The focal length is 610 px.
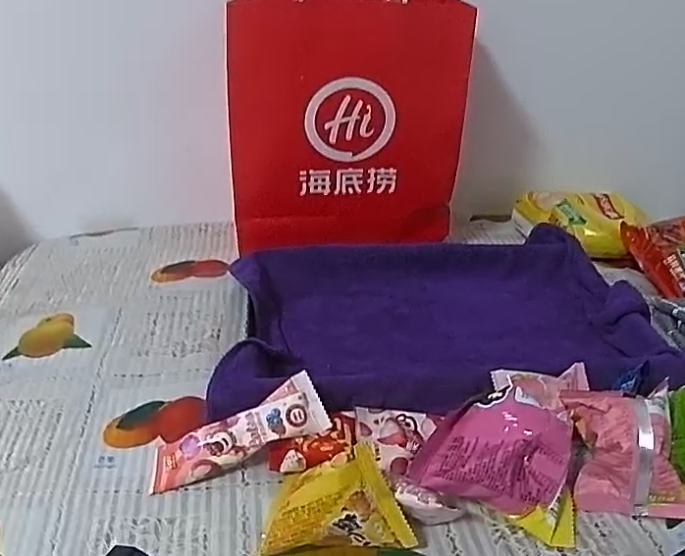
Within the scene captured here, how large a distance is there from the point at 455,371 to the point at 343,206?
25.2 centimetres

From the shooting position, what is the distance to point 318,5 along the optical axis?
1.627 feet

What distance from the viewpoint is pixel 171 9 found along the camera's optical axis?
1.934 ft

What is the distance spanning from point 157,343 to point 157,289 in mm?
95

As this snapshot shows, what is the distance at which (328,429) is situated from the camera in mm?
379

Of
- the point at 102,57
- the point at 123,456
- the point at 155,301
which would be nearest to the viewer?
the point at 123,456

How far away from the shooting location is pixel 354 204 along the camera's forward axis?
60.7 cm

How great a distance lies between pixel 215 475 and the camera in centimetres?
36.8

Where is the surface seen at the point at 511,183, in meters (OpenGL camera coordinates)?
(0.212, 0.124, -0.744)

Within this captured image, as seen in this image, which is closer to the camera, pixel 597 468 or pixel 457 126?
pixel 597 468

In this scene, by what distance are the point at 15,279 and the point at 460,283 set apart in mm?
479

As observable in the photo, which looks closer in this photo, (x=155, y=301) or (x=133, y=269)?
(x=155, y=301)

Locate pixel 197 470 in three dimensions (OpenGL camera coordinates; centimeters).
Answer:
(-9.2, -11.7, -35.6)

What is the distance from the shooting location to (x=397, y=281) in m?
0.577

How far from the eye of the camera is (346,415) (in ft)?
1.294

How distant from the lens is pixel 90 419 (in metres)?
0.414

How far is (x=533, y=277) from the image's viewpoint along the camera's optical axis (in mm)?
587

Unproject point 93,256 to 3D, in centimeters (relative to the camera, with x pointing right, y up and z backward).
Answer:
(-28.2, 3.2, -64.6)

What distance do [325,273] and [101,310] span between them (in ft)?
0.714

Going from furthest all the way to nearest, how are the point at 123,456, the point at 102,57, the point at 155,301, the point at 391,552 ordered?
1. the point at 102,57
2. the point at 155,301
3. the point at 123,456
4. the point at 391,552

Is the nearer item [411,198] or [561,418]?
[561,418]

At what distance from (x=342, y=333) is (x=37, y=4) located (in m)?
0.497

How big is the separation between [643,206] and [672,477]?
56.5 cm
